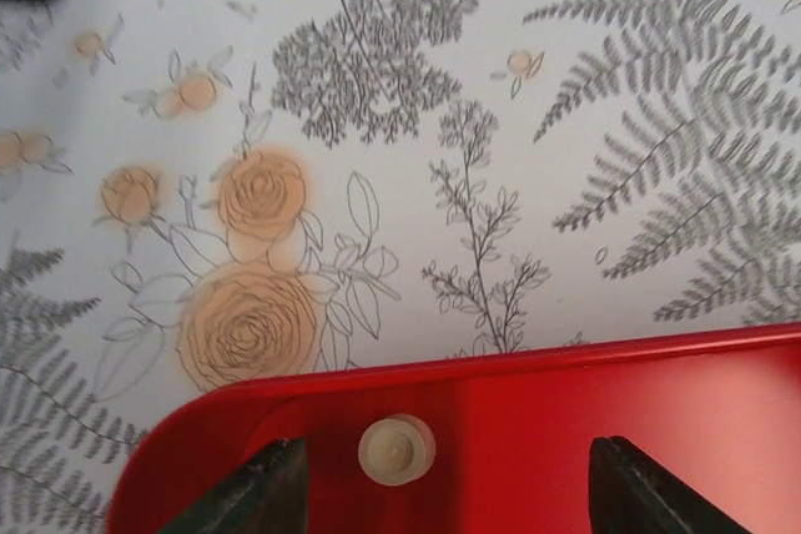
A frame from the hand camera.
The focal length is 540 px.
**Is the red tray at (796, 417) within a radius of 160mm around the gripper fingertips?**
Yes

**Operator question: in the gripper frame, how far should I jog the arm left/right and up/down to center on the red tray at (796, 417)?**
92mm right and 22mm down

